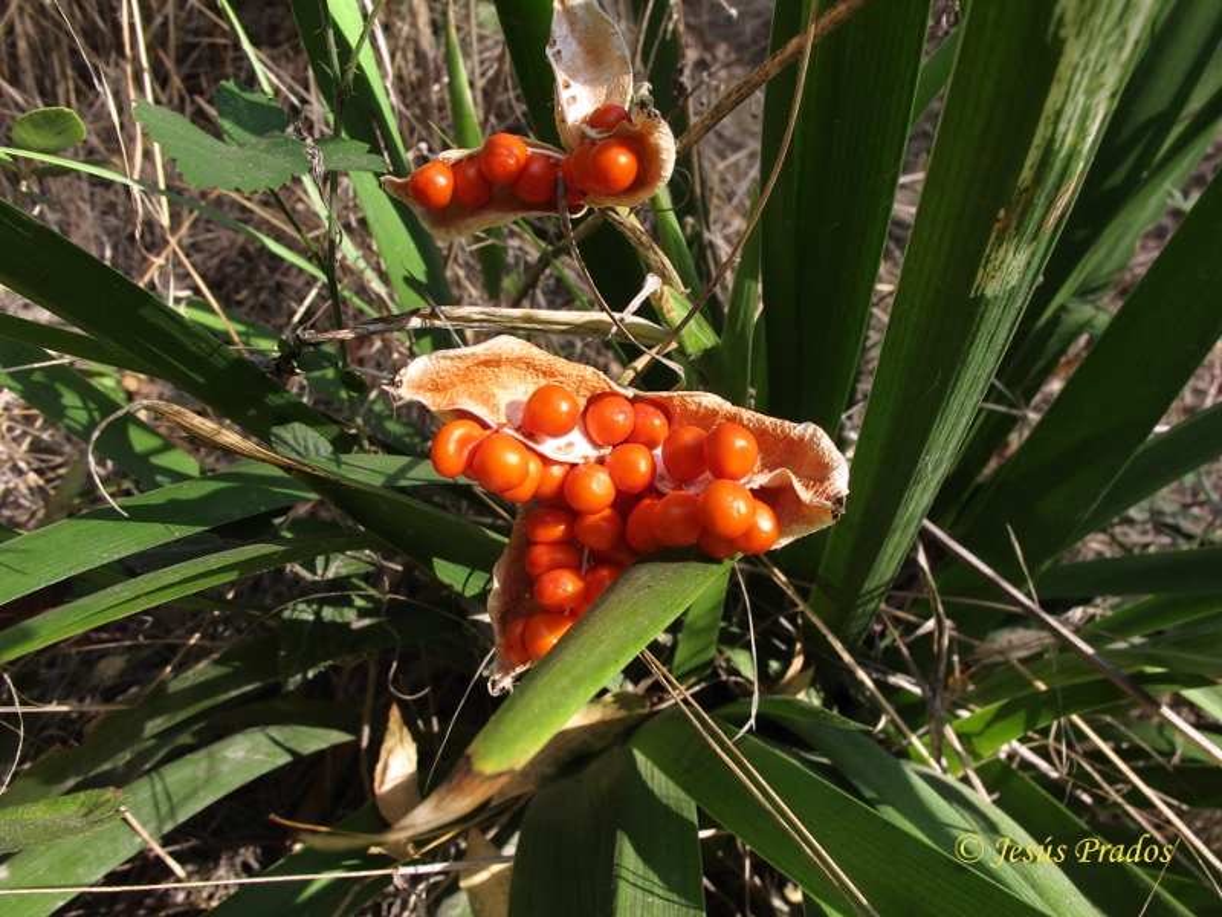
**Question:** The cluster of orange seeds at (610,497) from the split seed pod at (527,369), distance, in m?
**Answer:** 0.029 metres

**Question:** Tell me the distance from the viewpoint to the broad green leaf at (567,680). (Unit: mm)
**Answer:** 136 millimetres

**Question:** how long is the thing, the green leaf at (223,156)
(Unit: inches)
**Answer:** 1.3 inches

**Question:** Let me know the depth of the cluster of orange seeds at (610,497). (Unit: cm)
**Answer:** 16.9 centimetres

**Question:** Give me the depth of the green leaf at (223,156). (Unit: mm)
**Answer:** 172 millimetres

